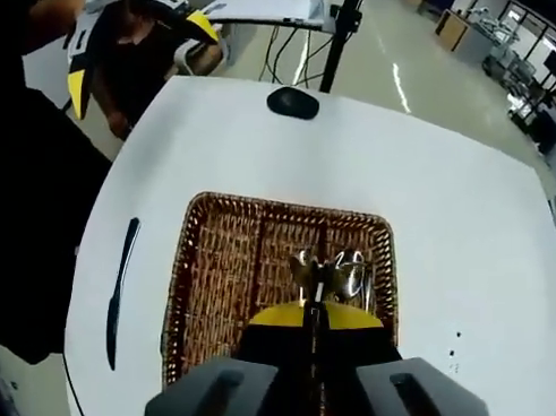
Give an estimate of the distance between the surface at (511,197) and the surface at (422,326). (in millimetres) Return JSON. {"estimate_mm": 461}
Please report the distance between the lens and the surface at (123,211). (in millimetres) Return JSON. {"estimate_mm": 319}
What's the distance between the surface at (176,68) and the surface at (473,167)? (in millimetres) Return JSON. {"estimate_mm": 1024}
depth of the surface at (511,197)
(in millimetres) Return JSON. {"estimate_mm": 399}
What's the difference between how far the surface at (176,68) is and how far the surface at (417,277) is from the camera? (in millimetres) Return JSON. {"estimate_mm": 446}
Order the surface at (473,167) and the surface at (422,326) by distance to the camera: which is closest? Return JSON. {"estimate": "surface at (422,326)"}
The surface at (316,141) — depth? (in millimetres) Return JSON. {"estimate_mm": 405}
